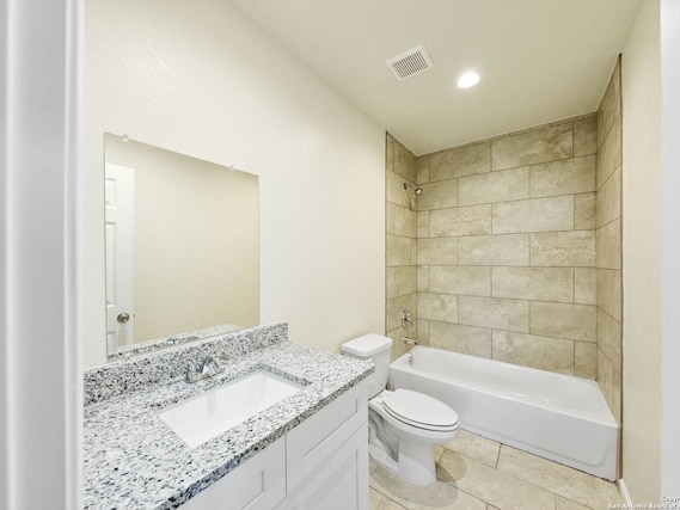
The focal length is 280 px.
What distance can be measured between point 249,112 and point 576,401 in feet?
10.2

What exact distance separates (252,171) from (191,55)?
53 cm

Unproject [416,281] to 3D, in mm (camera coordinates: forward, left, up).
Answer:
(3184, -836, -291)

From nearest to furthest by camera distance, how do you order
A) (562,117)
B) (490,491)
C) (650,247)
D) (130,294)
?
(130,294), (650,247), (490,491), (562,117)

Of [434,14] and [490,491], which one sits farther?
[490,491]

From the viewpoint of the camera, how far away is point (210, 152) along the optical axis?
50.6 inches

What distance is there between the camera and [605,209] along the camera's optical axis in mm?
2092

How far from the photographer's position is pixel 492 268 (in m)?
2.78

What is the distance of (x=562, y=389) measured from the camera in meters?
2.40

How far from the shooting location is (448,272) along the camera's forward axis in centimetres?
300

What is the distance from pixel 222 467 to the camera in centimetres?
67

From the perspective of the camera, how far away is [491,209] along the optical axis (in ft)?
9.14

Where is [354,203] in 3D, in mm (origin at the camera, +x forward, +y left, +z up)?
(2212, -104, 399)

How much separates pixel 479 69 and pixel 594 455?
2.51 m

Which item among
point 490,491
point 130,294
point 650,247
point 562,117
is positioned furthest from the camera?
point 562,117

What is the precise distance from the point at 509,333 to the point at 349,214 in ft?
6.24

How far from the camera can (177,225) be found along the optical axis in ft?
3.98

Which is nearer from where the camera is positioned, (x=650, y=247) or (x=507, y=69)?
(x=650, y=247)

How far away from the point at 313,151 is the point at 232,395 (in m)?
1.46

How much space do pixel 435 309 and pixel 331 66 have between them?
244 cm

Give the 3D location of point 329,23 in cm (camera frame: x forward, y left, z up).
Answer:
(147, 6, 120)

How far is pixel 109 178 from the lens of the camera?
39.1 inches
